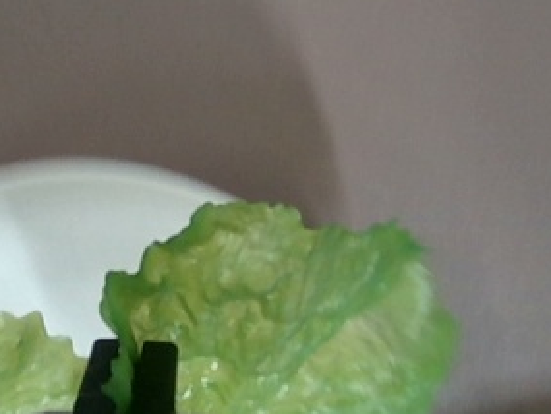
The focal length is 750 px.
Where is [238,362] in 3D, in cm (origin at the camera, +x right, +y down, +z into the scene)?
(-0.8, 3.1, 15.6)

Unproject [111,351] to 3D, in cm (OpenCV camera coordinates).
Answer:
(-3.4, 3.0, 15.6)

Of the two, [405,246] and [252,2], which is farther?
[252,2]

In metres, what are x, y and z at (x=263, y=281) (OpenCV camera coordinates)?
(-0.003, 0.015, 0.160)

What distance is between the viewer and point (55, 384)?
17.0 centimetres

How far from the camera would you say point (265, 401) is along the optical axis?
0.16 meters

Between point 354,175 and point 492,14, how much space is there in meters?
0.07

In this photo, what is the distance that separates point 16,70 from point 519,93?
18.4 centimetres

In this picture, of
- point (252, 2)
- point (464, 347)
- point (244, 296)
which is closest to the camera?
point (244, 296)

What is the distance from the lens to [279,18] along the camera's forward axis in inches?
10.55

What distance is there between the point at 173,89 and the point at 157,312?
0.13 m

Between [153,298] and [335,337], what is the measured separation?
0.125ft

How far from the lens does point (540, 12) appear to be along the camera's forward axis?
270 millimetres

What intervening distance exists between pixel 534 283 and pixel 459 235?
33 millimetres

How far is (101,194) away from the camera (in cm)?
26.0

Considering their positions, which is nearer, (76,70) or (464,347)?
(76,70)

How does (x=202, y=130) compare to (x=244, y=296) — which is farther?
(x=202, y=130)

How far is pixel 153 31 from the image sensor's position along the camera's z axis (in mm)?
268

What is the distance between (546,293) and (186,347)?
0.587ft

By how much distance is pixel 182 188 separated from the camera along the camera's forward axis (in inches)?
9.89

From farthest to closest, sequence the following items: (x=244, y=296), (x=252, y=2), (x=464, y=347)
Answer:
(x=464, y=347)
(x=252, y=2)
(x=244, y=296)

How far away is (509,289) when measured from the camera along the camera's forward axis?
0.29 meters

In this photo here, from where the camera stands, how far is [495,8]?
270 millimetres
